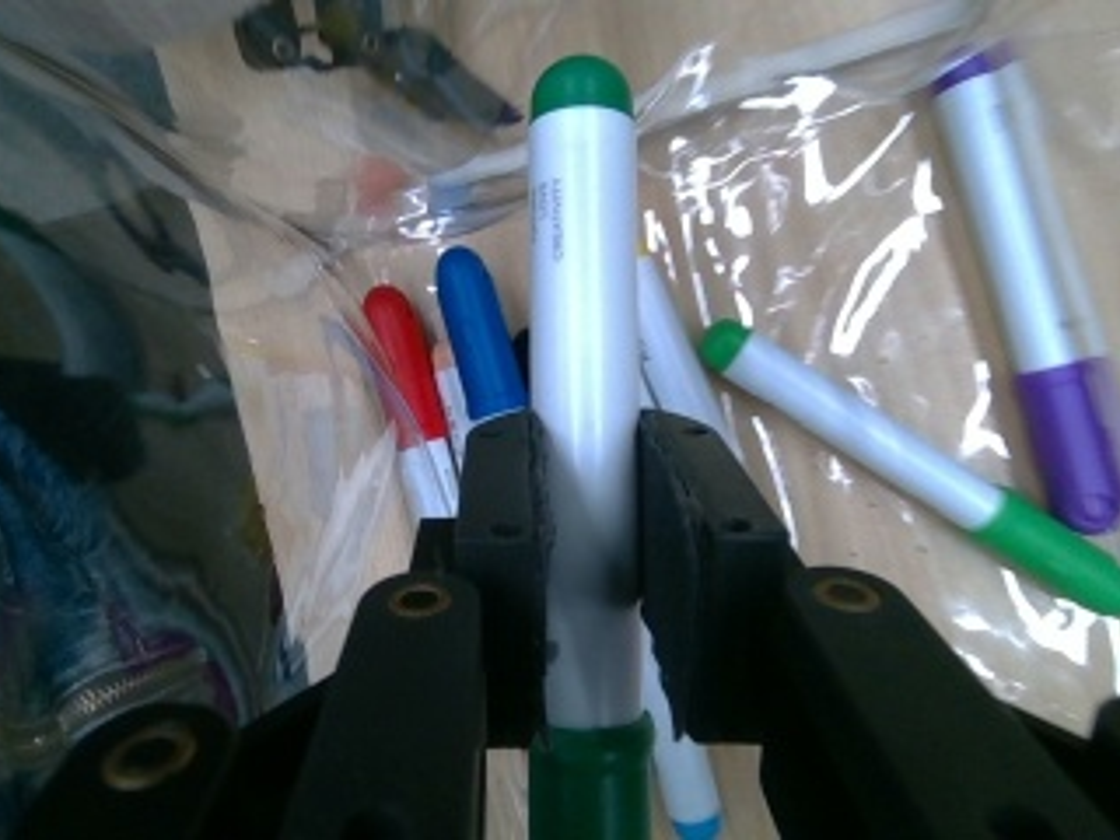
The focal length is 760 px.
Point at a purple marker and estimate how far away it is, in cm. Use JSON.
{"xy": [981, 96], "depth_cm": 20.0}
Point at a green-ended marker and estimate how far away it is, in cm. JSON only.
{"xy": [999, 516], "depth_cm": 20.2}
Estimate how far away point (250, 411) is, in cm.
23.5
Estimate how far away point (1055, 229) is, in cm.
21.4
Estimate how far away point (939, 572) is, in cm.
21.7
